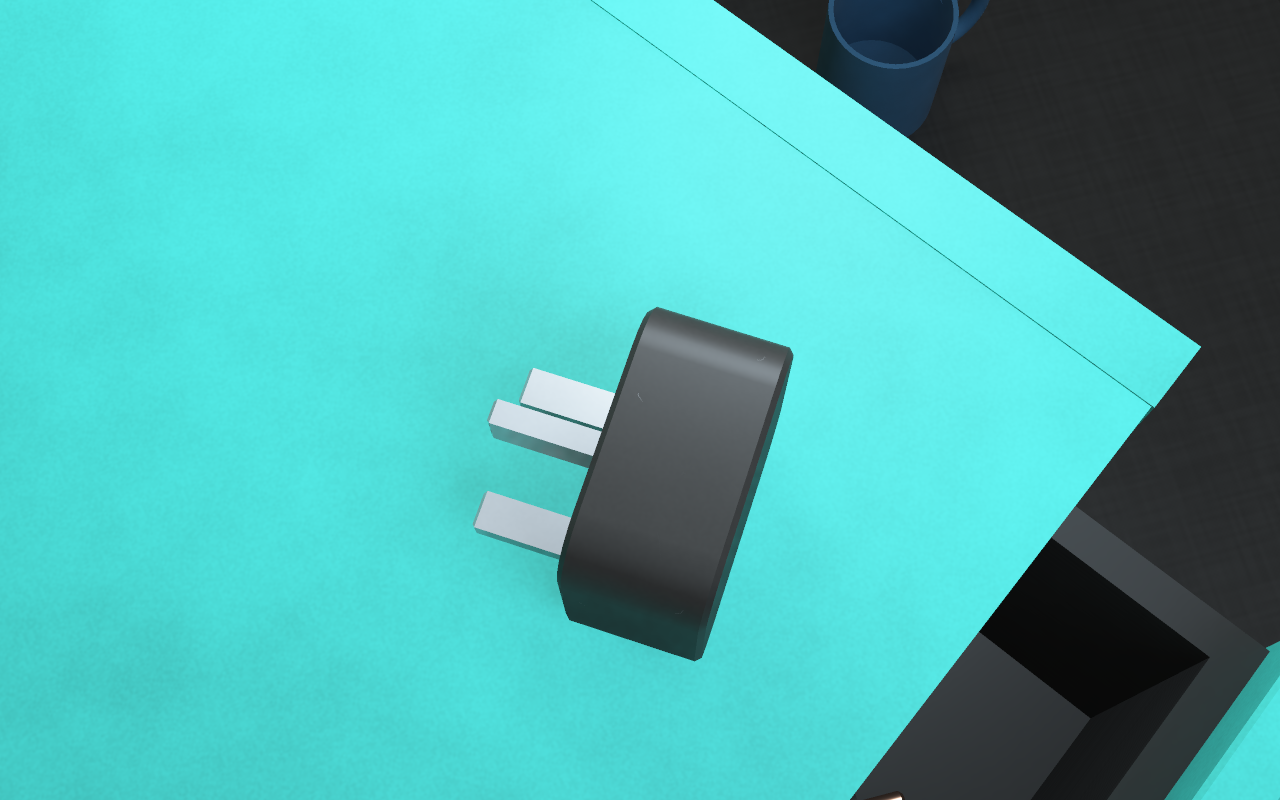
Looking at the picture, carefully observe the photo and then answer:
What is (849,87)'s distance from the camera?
985mm

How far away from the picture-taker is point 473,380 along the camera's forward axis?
0.29m

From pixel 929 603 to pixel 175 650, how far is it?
0.410 feet

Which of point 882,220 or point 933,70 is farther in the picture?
point 933,70

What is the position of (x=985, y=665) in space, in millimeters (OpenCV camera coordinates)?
(83, 64, 401)

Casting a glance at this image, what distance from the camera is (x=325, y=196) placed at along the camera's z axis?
0.987 ft

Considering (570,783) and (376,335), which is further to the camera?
(376,335)

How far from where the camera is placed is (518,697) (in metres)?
0.27

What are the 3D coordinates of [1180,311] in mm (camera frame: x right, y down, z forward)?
(325, -53, 1005)

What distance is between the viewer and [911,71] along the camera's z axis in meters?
0.95

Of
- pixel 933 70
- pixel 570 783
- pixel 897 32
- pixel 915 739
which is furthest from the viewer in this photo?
pixel 897 32

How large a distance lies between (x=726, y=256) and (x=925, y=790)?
16.0 centimetres

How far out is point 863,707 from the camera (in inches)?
10.71

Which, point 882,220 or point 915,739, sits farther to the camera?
point 915,739

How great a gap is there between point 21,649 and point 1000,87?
876mm

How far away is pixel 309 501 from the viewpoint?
0.28 metres

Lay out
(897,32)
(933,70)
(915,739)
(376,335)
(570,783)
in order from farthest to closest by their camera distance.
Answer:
(897,32) > (933,70) > (915,739) > (376,335) > (570,783)

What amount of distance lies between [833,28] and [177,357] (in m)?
0.72

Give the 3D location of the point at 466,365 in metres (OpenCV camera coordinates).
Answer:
(-0.030, -0.006, 0.291)

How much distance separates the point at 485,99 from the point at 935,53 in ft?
2.26

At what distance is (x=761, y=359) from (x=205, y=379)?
10.4cm

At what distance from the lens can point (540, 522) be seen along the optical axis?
0.27m

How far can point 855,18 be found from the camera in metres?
1.03
